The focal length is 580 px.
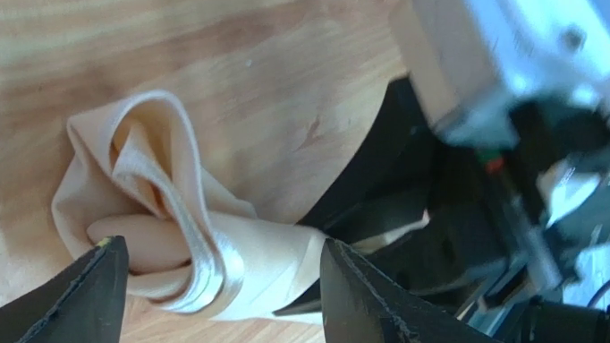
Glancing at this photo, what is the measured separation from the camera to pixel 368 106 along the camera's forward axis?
364 mm

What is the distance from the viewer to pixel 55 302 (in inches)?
3.68

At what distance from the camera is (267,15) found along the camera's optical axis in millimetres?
286

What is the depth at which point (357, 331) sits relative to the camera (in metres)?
0.110

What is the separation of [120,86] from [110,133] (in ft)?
0.119

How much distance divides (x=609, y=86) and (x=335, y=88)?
0.688 feet

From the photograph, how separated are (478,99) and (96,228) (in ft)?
0.434

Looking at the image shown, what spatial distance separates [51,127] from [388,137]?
118 millimetres

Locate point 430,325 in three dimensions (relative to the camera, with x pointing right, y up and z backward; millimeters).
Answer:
(19, -24, -94)

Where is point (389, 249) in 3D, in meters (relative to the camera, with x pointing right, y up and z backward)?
(0.029, -0.028, -0.215)

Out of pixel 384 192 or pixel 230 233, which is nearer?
pixel 230 233

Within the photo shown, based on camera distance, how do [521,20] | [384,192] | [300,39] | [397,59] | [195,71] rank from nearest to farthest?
1. [521,20]
2. [384,192]
3. [195,71]
4. [300,39]
5. [397,59]

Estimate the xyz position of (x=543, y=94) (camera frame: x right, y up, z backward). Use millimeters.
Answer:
(49, 16, -129)

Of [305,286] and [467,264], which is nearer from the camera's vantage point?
[467,264]

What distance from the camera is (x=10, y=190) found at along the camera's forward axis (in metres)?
0.183

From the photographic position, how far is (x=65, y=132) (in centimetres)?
19.9

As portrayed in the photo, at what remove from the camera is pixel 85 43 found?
20.5 centimetres

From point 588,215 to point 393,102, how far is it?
7.3cm

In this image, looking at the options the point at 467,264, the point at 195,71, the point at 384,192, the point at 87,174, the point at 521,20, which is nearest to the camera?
the point at 521,20

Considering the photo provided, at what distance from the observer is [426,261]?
198 mm

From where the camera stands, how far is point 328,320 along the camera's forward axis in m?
0.139

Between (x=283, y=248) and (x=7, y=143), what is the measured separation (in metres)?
0.104
